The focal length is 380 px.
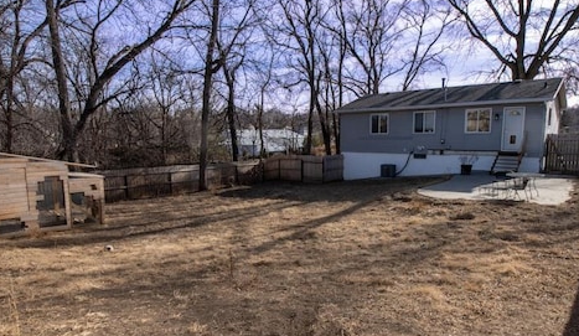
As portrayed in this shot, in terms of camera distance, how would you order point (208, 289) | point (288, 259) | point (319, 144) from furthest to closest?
point (319, 144) > point (288, 259) > point (208, 289)

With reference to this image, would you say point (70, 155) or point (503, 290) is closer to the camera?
point (503, 290)

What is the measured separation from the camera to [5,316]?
416cm

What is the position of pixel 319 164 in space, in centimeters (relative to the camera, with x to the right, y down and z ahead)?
(139, -19, 1756)

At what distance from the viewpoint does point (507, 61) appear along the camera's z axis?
892 inches

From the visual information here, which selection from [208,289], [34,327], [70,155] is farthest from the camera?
[70,155]

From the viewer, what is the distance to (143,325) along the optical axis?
3.89 metres

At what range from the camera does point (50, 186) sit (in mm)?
10137

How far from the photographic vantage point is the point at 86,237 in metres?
8.37

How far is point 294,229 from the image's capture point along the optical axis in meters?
8.49

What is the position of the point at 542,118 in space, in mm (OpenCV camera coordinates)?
(9458, -1856, 13934)

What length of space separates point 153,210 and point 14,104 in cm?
482

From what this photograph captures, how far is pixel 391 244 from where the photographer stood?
682 centimetres

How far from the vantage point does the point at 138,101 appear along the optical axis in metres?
16.0

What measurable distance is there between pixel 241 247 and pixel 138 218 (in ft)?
14.5

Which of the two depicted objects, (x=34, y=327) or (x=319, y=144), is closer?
(x=34, y=327)

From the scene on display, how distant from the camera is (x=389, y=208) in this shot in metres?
10.1

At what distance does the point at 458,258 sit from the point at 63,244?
23.7 feet

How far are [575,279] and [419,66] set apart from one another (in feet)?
82.8

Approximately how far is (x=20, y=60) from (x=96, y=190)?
3645mm

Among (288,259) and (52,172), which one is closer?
(288,259)

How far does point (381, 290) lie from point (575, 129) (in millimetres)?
51733

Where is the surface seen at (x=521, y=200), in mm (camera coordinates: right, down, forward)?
(5964, 822, 9690)
